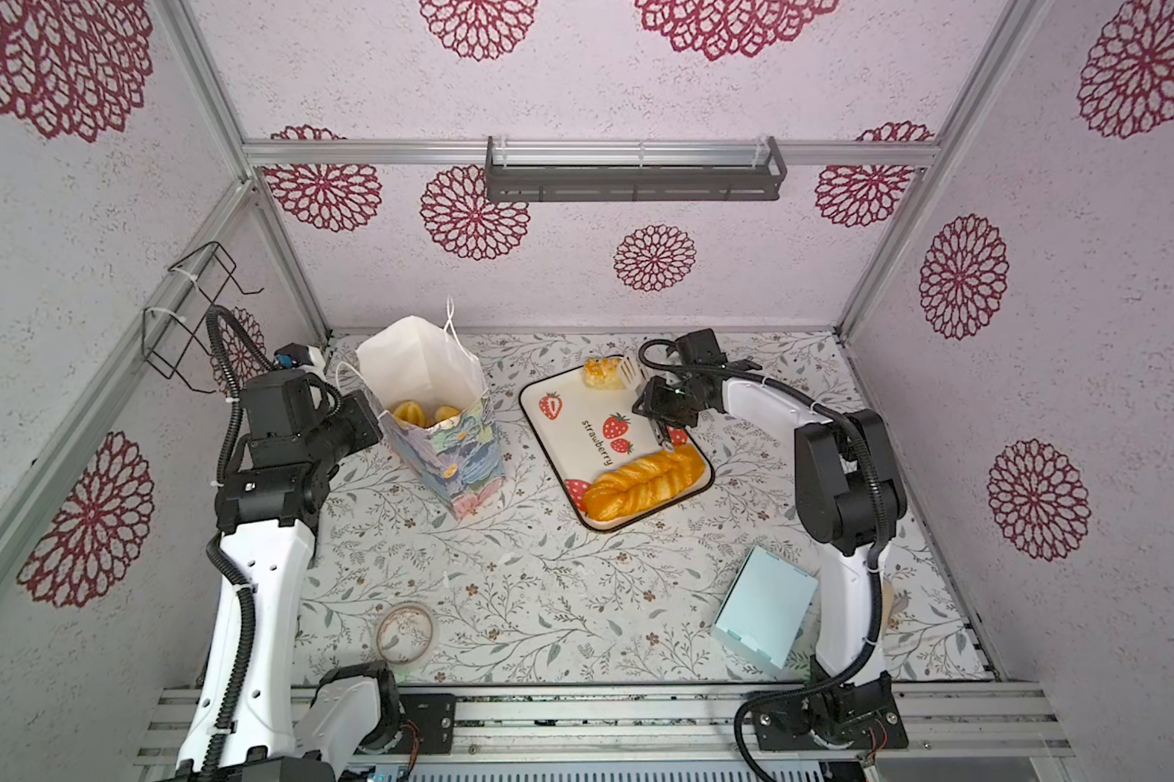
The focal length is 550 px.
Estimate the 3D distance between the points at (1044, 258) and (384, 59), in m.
1.001
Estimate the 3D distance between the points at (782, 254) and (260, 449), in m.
1.015
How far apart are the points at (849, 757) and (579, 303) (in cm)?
91.1
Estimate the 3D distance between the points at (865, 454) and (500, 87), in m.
0.747
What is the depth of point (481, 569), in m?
0.901
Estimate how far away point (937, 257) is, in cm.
99.9
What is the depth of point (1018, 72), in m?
0.816
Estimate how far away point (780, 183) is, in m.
0.894
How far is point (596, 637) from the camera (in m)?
0.835
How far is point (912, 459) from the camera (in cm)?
107.3
